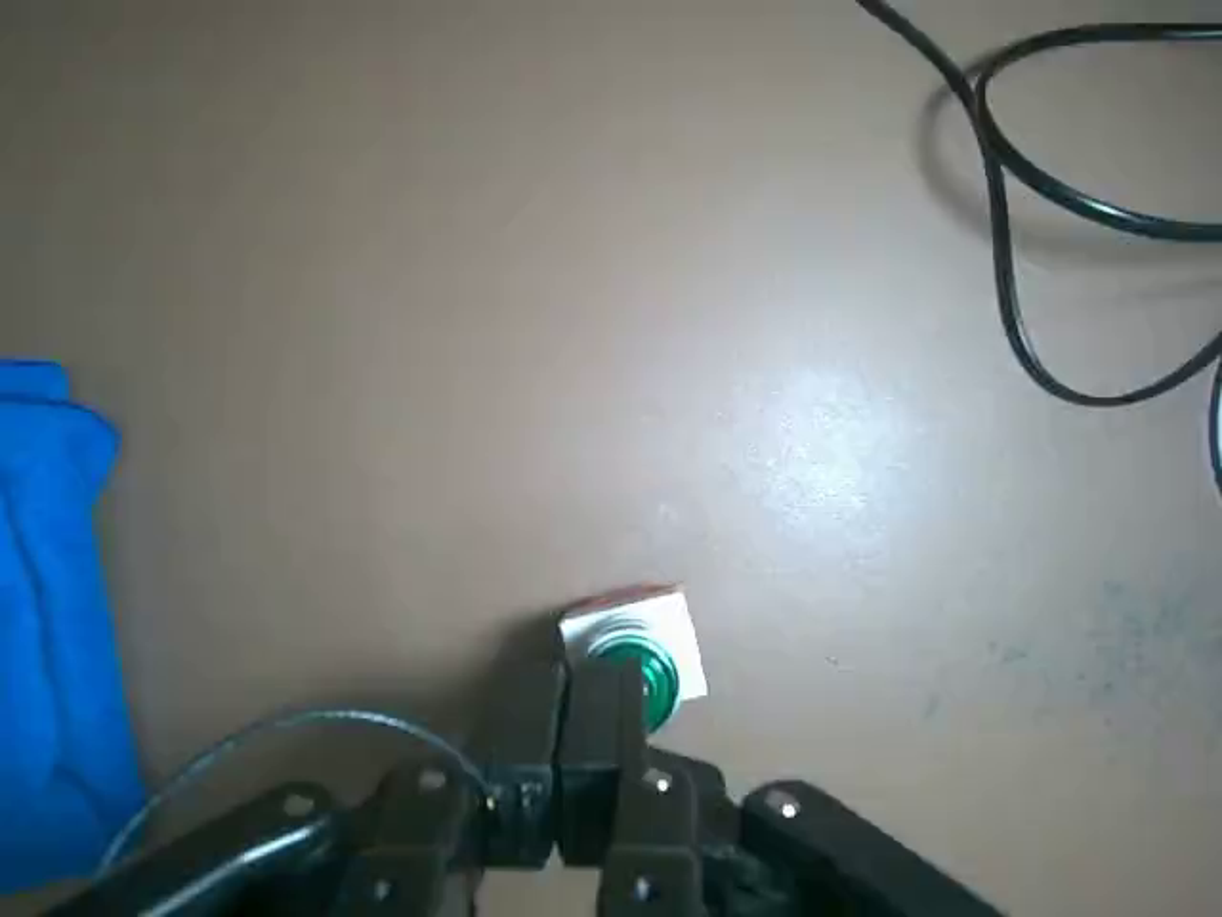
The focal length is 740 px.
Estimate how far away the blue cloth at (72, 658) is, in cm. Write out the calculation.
Physical span ≈ 15.9 cm
Edge pixels: (72, 400), (72, 875)
Span in the image = 875 - 400 = 475 px
Depth = focal length × physical span / span in the image = 740 × 15.9 / 475 = 24.8 cm
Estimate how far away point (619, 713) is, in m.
0.121
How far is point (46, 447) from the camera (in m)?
0.243
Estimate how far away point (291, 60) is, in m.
0.262
